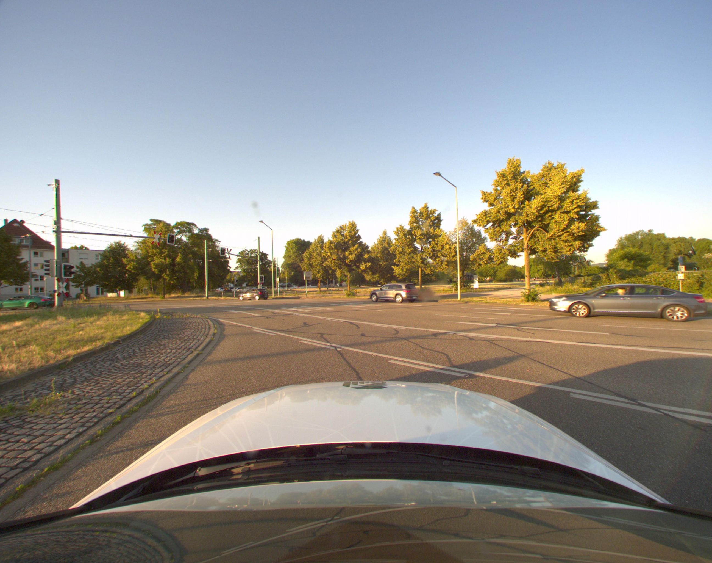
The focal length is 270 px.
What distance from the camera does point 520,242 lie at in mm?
20227

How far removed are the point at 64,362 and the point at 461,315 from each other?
12.6 meters

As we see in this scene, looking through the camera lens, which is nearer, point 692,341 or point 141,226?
point 692,341

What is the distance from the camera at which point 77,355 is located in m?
5.29

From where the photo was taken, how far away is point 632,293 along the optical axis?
36.4 ft

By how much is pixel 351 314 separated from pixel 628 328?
33.8 feet

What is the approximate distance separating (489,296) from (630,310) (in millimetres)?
14137

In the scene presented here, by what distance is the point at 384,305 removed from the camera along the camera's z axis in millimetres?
19877

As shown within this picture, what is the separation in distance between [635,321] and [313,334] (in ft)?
39.6

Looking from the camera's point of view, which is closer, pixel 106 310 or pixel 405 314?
pixel 405 314

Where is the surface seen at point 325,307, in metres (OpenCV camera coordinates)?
(-2.44, 1.86, 18.30)

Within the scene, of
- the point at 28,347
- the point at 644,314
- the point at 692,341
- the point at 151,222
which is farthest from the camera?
the point at 151,222

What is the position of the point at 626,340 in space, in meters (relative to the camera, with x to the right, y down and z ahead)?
(6.80, 1.54, 6.83)

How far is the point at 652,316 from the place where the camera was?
447 inches

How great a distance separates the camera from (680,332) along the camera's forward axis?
784 cm

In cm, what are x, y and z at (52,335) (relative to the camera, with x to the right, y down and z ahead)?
(-904, 160, 781)

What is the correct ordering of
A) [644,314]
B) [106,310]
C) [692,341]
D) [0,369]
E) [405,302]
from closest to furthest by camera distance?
[0,369]
[692,341]
[644,314]
[106,310]
[405,302]

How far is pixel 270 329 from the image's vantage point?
364 inches

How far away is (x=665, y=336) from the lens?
7321 millimetres

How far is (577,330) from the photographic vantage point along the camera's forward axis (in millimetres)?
8357

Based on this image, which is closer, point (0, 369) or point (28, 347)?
point (0, 369)

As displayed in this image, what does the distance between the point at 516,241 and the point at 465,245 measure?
10509 millimetres

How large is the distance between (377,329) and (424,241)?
59.0ft
